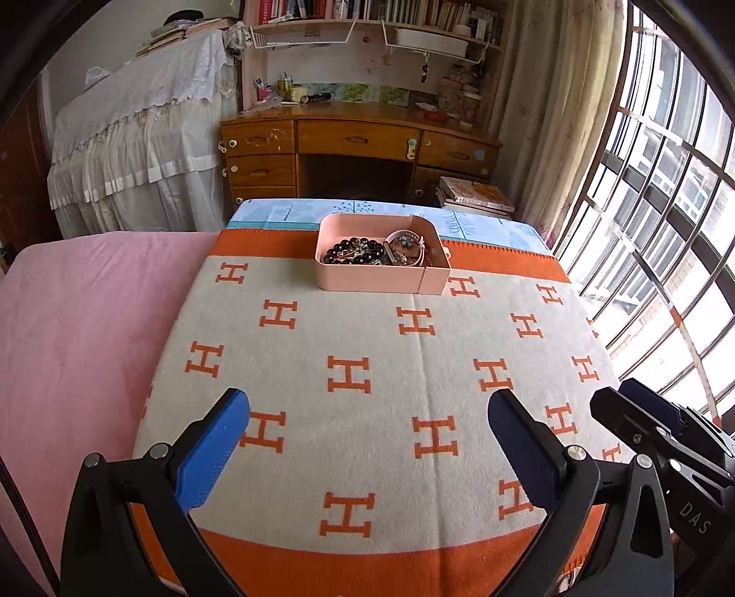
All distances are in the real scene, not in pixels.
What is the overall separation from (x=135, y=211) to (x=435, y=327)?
1541mm

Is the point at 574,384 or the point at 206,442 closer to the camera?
the point at 206,442

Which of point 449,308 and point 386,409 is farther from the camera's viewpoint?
point 449,308

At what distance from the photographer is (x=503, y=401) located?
95mm

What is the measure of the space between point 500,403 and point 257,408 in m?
0.244

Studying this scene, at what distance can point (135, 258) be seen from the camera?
57.7 centimetres

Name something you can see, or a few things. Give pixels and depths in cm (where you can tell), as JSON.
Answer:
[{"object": "pale watch band", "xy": [419, 250]}, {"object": "black bead bracelet", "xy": [354, 250]}, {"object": "H-patterned blanket", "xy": [368, 349], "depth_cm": 32.4}, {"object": "pink tray", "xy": [377, 279], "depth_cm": 36.6}, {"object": "tree-print cloth", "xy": [285, 211], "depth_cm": 50.9}, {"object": "wooden desk", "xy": [359, 147], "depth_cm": 100.0}]

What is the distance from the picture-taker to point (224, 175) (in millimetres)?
1115

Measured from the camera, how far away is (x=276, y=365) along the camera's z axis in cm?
30.1

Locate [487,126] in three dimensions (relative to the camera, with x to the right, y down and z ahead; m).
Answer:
(0.580, -0.882, 1.049)

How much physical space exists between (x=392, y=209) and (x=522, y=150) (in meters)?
0.721

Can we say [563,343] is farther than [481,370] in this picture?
Yes

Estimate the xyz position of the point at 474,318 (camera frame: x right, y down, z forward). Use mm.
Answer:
(150, 10, 369)

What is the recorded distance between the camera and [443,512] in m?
0.209

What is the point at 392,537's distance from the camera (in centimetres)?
19.3

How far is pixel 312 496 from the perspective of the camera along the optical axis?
215 mm

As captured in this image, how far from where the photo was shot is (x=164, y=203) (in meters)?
1.047

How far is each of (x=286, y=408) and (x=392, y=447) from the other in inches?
4.46
